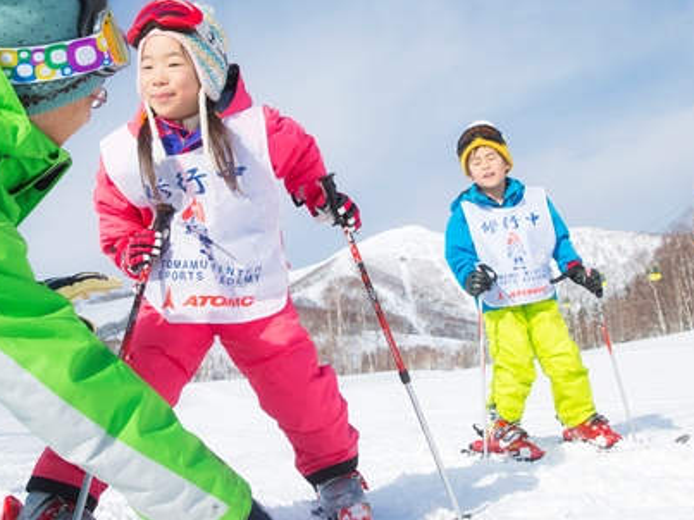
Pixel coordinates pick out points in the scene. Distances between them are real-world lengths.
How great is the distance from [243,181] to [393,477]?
76.2 inches

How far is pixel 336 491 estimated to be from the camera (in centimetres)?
285

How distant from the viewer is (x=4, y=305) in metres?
1.41

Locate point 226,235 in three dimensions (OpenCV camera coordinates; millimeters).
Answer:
(-500, -105, 2977)

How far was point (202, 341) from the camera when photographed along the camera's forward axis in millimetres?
2996

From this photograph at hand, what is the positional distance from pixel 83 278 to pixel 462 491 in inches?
83.6

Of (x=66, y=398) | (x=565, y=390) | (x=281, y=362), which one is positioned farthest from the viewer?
(x=565, y=390)

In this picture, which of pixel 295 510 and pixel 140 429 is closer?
pixel 140 429

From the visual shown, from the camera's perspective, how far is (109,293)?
2513mm

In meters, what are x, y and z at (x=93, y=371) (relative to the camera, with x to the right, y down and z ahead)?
(-0.51, 0.22, 1.46)

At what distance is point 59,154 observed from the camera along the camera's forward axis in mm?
1825

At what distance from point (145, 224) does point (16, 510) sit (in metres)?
1.25

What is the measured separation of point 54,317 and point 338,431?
1.65 m

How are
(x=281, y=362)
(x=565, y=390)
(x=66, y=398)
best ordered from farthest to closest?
(x=565, y=390) → (x=281, y=362) → (x=66, y=398)

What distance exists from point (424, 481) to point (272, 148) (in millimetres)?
1902

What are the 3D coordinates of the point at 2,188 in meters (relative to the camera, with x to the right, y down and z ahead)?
(-0.76, -0.16, 1.59)

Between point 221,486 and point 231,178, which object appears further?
point 231,178

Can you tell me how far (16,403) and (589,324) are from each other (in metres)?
52.3

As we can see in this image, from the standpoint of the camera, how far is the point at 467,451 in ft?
16.3

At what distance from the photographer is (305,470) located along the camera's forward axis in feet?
9.64

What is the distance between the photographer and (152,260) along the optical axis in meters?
2.89

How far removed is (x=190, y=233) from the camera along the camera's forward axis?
2.98 metres

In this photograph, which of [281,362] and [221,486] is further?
[281,362]
